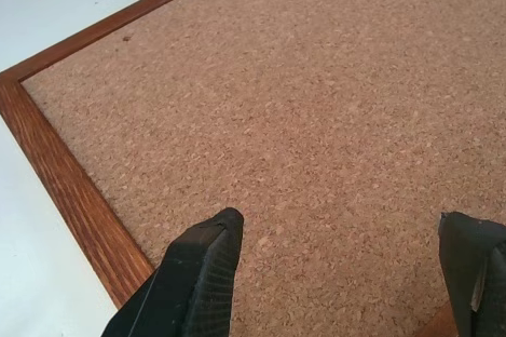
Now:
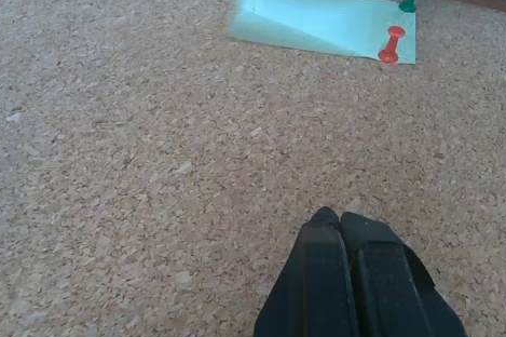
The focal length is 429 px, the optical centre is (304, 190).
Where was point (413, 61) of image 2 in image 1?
out of view
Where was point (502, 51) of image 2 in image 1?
out of view
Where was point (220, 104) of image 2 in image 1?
out of view
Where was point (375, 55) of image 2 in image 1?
out of view
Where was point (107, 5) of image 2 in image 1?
out of view
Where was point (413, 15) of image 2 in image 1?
out of view
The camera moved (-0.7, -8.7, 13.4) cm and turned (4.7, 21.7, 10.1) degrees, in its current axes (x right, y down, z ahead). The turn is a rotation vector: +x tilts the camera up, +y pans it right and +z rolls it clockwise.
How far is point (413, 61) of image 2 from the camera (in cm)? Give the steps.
Same point in image 1: out of view, so can't triangulate
Depth by eye ≈ 16.5 cm
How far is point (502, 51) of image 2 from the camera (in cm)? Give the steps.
Same point in image 1: out of view, so can't triangulate
Depth by eye ≈ 17.2 cm
